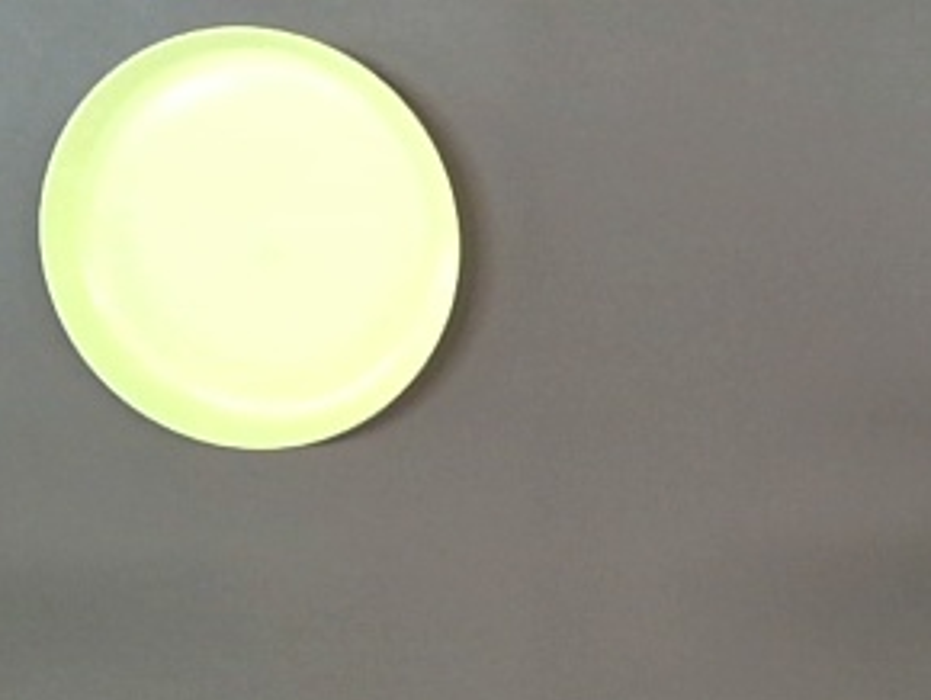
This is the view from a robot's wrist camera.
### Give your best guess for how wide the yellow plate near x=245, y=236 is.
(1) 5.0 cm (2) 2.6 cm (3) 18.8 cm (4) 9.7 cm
(3)

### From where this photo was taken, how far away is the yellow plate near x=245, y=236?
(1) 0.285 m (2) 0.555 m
(2)

